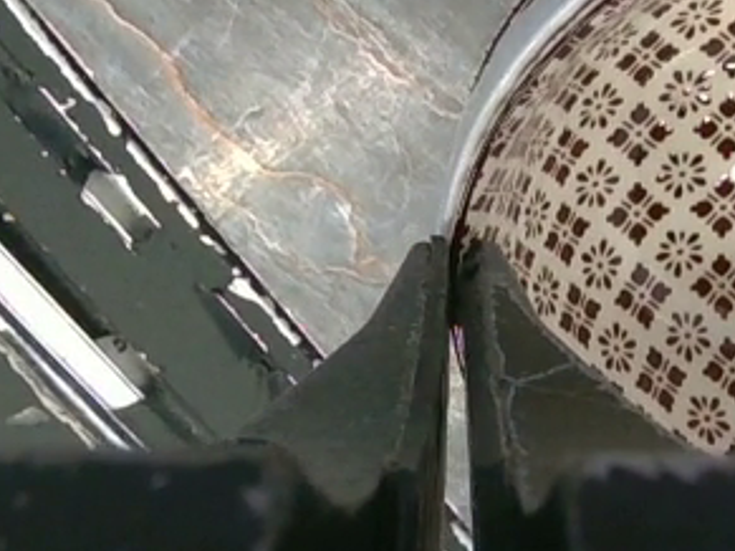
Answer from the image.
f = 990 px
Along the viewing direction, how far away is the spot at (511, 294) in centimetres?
approximately 11.9 cm

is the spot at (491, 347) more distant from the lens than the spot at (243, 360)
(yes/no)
no

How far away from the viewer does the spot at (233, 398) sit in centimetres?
approximately 28.4 cm

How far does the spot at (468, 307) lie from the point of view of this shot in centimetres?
approximately 12.2 cm

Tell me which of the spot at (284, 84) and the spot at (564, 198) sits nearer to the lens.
the spot at (564, 198)

